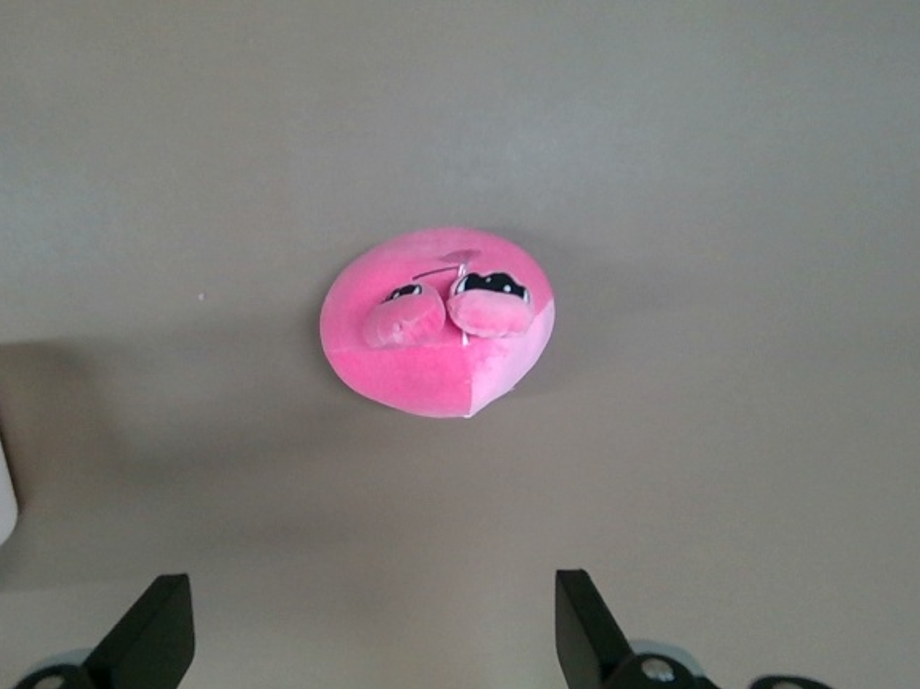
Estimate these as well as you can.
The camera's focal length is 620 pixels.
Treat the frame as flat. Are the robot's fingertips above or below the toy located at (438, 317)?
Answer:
below
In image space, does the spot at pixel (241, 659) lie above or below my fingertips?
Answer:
below
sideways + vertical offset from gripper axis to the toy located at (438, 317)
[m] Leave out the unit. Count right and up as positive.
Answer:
[0.027, 0.059]
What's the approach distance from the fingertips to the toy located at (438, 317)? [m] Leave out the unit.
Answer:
0.231
